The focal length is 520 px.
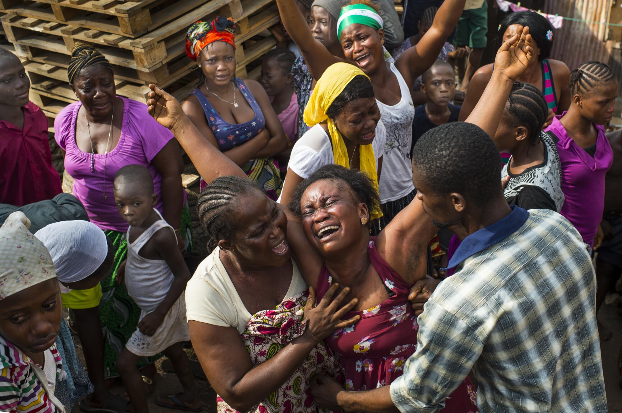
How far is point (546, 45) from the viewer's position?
3.89 metres

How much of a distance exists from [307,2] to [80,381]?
386 cm

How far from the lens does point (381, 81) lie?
3623mm

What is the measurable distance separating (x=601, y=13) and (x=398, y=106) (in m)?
5.07

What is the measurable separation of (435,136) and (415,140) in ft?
8.79

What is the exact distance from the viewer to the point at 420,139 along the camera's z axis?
195cm

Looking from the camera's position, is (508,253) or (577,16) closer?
(508,253)

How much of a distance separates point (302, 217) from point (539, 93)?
1.57 m

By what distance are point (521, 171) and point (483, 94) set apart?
1.73ft

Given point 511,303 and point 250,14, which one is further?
point 250,14

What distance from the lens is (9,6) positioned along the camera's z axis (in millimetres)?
4750

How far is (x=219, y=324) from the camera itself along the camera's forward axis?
2.10m

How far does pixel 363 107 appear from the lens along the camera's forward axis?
2875 millimetres

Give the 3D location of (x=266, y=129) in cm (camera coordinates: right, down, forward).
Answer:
(-34, -59, 396)

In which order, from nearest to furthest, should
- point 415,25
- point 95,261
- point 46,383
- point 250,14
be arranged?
point 46,383 < point 95,261 < point 250,14 < point 415,25

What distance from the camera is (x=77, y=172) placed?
11.7ft

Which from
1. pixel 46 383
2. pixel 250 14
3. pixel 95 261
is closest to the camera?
pixel 46 383

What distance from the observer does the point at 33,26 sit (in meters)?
4.45

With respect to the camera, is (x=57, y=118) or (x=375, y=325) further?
(x=57, y=118)

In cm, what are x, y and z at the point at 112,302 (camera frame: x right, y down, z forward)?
(-142, 69, 371)

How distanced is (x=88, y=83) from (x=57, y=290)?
1895 mm

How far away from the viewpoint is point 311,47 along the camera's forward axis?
3553mm

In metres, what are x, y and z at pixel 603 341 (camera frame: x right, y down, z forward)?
(2.32, 1.07, 4.11)
